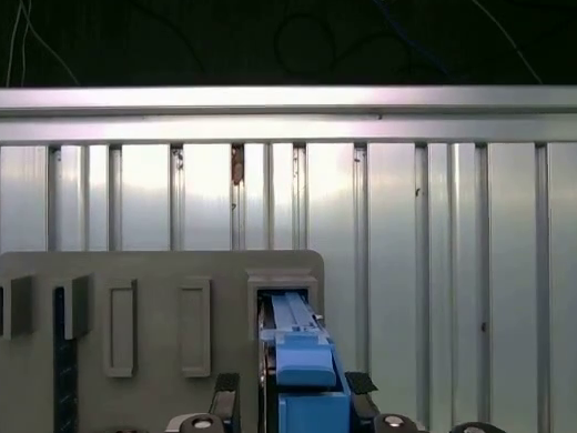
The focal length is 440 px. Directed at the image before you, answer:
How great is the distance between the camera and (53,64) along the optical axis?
42.42 inches

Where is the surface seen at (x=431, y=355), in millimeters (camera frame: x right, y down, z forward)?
(92, 91, 290)

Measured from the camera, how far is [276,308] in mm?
201

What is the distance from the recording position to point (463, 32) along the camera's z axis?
113.6 centimetres

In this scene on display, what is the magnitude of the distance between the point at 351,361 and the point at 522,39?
1.16 meters

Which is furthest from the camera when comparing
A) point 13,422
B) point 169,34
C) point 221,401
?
point 169,34

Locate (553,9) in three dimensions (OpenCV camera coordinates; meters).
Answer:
(0.670, -0.525, 1.154)

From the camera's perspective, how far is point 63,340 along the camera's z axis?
25.0 cm

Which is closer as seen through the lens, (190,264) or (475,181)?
(190,264)

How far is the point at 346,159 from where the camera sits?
0.29m

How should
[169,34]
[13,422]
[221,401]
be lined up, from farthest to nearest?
[169,34], [13,422], [221,401]

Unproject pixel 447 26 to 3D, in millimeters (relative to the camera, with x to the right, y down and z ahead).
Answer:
(400, -480, 1134)

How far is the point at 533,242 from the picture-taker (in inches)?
11.64

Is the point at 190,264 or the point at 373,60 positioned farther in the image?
the point at 373,60

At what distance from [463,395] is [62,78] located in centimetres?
114.1

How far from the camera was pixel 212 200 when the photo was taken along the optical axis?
0.930ft

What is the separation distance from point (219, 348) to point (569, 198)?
0.25 m

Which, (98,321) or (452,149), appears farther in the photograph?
(452,149)

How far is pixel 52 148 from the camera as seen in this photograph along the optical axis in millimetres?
280

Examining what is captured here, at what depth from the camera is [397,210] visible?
29.2 cm

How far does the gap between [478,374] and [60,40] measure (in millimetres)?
1191

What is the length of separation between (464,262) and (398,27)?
988mm

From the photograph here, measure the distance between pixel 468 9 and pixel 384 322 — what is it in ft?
3.64
